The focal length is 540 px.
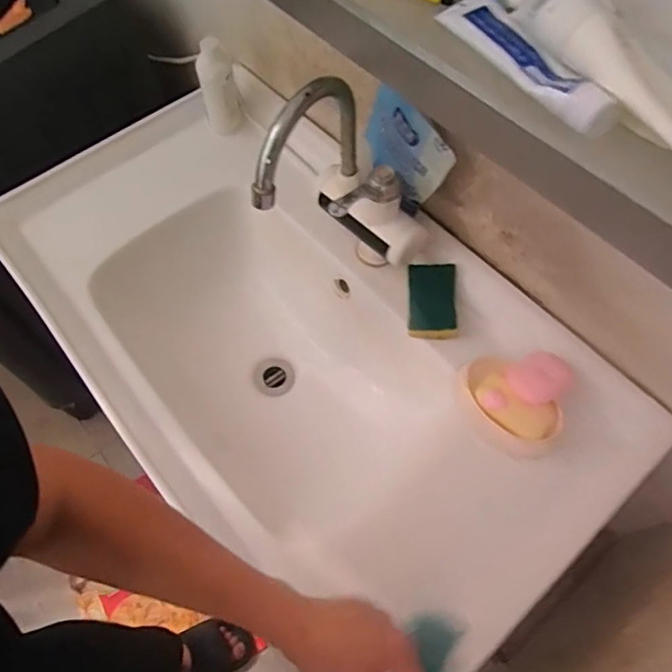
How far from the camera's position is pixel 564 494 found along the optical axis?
56.4 centimetres

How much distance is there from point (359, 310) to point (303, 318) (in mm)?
101

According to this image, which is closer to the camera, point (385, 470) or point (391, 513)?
point (391, 513)

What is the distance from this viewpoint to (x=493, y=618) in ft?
1.644

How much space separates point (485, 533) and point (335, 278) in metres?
0.376

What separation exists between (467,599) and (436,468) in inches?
4.96

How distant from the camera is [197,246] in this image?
78.4cm

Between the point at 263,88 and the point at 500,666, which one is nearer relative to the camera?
the point at 500,666

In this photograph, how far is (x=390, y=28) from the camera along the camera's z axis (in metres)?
0.464

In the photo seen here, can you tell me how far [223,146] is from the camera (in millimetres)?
851

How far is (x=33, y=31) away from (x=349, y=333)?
0.692 meters

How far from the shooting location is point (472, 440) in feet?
1.900

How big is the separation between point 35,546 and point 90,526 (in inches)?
1.62

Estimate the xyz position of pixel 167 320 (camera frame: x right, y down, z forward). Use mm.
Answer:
(-254, -24, 799)

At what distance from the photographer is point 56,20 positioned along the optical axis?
2.732 ft

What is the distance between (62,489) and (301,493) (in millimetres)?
371

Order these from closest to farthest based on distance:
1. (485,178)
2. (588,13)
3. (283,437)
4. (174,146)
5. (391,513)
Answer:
1. (588,13)
2. (391,513)
3. (485,178)
4. (283,437)
5. (174,146)

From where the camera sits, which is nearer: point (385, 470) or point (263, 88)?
point (385, 470)

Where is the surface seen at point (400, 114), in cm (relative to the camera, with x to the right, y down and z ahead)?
(7.2, -25.1, 61.5)

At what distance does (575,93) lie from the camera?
0.362 metres

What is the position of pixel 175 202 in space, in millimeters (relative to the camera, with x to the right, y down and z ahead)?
(-258, -214, 851)

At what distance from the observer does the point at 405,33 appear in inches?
18.24

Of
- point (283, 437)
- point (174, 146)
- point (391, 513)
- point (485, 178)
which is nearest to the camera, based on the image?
point (391, 513)
